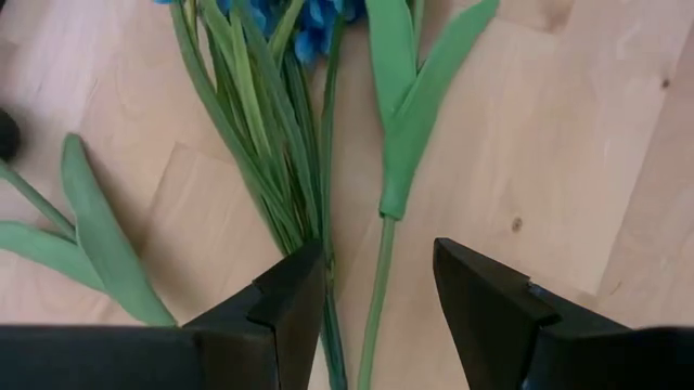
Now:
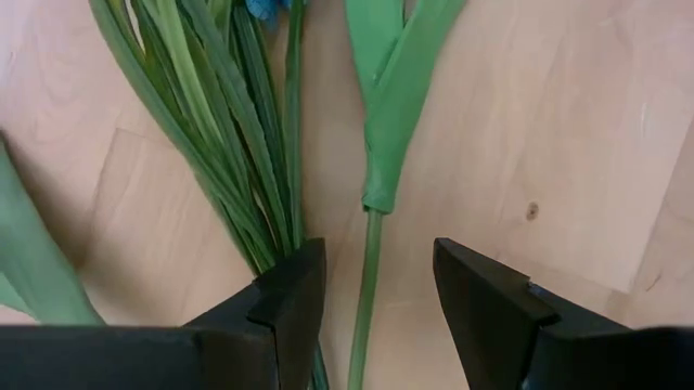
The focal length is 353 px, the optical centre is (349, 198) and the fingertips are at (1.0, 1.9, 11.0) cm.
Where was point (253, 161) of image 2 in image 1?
[290, 173]
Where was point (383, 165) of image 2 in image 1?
[397, 180]
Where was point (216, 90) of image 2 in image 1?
[270, 116]
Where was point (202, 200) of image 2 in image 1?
[247, 203]
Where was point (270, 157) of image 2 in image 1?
[309, 169]
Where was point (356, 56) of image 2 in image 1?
[378, 95]
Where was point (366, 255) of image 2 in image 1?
[380, 255]
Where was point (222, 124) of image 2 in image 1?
[273, 142]
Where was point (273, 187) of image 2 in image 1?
[310, 193]
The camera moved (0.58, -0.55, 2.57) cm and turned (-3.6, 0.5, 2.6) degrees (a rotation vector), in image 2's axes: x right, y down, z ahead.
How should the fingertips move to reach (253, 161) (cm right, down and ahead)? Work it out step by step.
Same point in image 1: (290, 173)
Lens distortion: small
With the camera's turn undone = (290, 173) rotated by (3.6, -0.5, -2.6) degrees = (285, 153)
Parallax in x = 285 - 253 = 32 px
Pixels from centre = 285 - 349 = -64 px
Depth = (focal length × move right - pixels from centre × move ahead) / parallax = (353 × 0.58 - (-64) × 2.57) / 32 = (204.74 - (-164.48)) / 32 = 369.22 / 32 = 11.5 cm
Right of the camera = (x - centre x) × depth / focal length = (253 - 349) × 11.5 / 353 = -3.1 cm
Down from the camera = (y - centre y) × depth / focal length = (161 - 198) × 11.5 / 353 = -1.2 cm
From the fingertips = (right, down, depth) - fingertips = (-3.1, -1.2, 11.5) - (1.0, 1.9, 11.0) = (-4.1, -3.1, 0.5) cm
Is that point where the fingertips would close? no
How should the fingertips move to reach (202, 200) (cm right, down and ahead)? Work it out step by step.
Same point in image 1: (247, 203)
Lens distortion: small
With the camera's turn undone = (247, 203) rotated by (3.6, -0.5, -2.6) degrees = (243, 186)
Parallax in x = 243 - 202 = 41 px
Pixels from centre = 243 - 349 = -106 px
Depth = (focal length × move right - pixels from centre × move ahead) / parallax = (353 × 0.58 - (-106) × 2.57) / 41 = (204.74 - (-272.42)) / 41 = 477.16 / 41 = 11.6 cm
Right of the camera = (x - centre x) × depth / focal length = (202 - 349) × 11.6 / 353 = -4.8 cm
Down from the camera = (y - centre y) × depth / focal length = (200 - 198) × 11.6 / 353 = 0.1 cm
From the fingertips = (right, down, depth) - fingertips = (-4.8, 0.1, 11.6) - (1.0, 1.9, 11.0) = (-5.8, -1.8, 0.6) cm
Is that point where the fingertips would close? no
